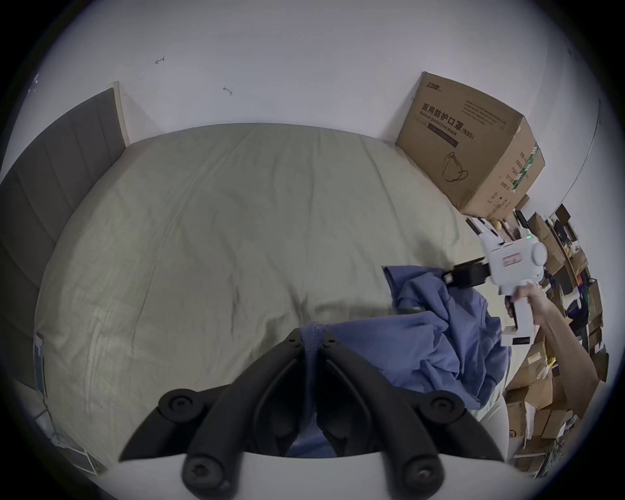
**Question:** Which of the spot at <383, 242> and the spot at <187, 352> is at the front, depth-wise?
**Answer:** The spot at <187, 352> is closer to the camera.

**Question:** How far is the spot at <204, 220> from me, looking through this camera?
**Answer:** Roughly 0.313 m from the viewpoint.

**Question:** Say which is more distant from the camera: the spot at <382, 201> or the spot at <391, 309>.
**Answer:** The spot at <382, 201> is further away.

